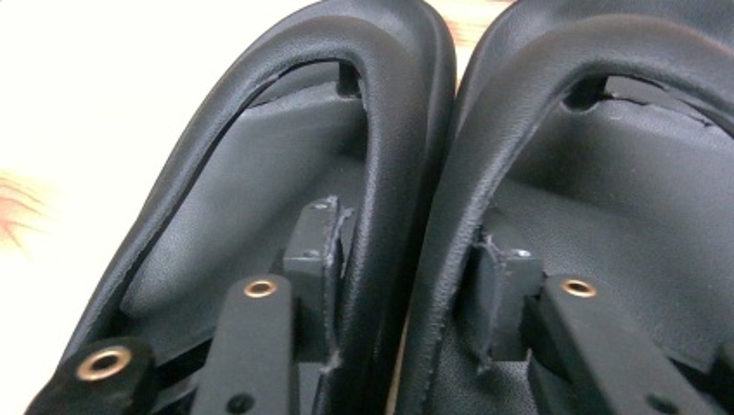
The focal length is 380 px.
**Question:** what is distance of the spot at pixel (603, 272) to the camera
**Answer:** 10 cm

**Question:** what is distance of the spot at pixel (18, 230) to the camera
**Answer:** 20 cm

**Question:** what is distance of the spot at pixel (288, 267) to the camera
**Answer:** 7 cm

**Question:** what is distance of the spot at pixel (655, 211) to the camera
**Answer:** 13 cm

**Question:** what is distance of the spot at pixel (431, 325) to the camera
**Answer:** 8 cm

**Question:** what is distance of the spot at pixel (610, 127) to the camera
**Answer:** 14 cm

